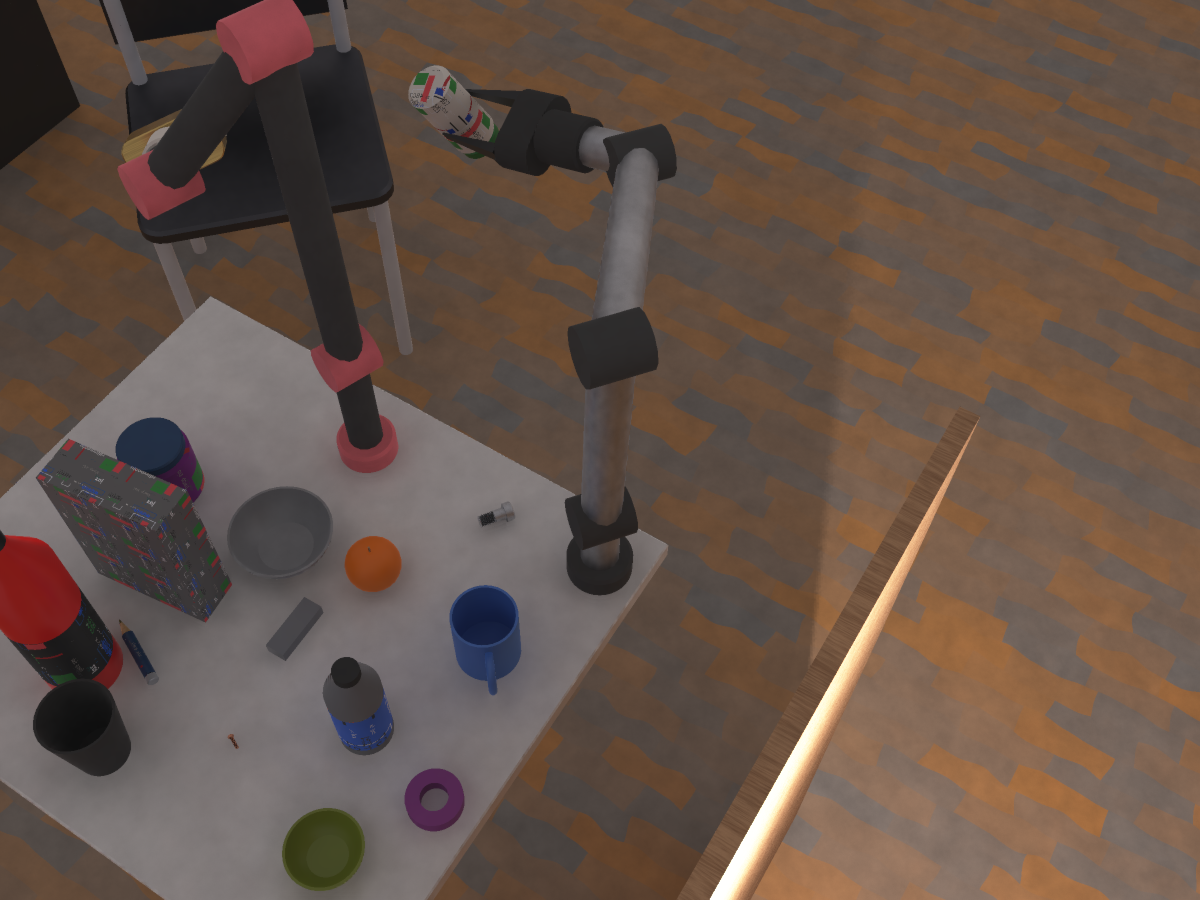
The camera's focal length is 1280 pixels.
the cup at x=81, y=725 depth from viewpoint (cm):
145
the box at x=136, y=529 distance from viewpoint (cm):
139
the bowl at x=280, y=532 camera depth (cm):
161
farther from viewpoint the surface at x=650, y=364 vs the surface at x=359, y=327:
surface at x=359, y=327
Distance (the box at x=136, y=529, the cup at x=81, y=725) (cm):
25
depth reading for the surface at x=506, y=508 (cm):
162
the surface at x=937, y=95 depth beyond the surface at x=181, y=572 (cm):
162
proximity winner the surface at x=322, y=886 vs the surface at x=866, y=503:
surface at x=322, y=886
